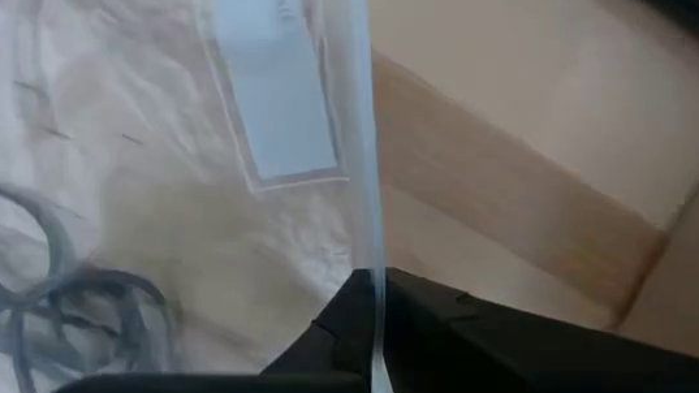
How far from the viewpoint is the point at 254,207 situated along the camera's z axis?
116 millimetres

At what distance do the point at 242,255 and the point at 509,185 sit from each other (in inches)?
3.16

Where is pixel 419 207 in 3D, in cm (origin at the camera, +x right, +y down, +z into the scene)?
(2.0, 0.3, 12.3)

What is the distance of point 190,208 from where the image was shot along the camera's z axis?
11.4 cm

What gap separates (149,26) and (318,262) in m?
0.077

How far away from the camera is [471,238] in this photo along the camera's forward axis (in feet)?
0.414

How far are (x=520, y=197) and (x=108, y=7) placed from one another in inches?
4.89

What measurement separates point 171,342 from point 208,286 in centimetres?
2.0

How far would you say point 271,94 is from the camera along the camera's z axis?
11.4 cm

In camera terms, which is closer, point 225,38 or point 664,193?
point 225,38

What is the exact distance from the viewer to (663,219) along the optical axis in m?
0.134

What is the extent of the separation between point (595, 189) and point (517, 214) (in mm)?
26

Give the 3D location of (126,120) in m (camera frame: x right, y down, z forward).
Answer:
(-0.059, -0.020, 0.109)

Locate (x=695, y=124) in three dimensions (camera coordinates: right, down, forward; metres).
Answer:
(0.105, -0.022, 0.132)

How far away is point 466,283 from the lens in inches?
5.02

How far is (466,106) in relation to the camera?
12.2 centimetres

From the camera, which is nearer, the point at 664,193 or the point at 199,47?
the point at 199,47

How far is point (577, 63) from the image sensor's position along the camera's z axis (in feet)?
0.412

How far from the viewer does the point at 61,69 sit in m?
0.106

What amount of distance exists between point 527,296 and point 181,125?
0.113 meters
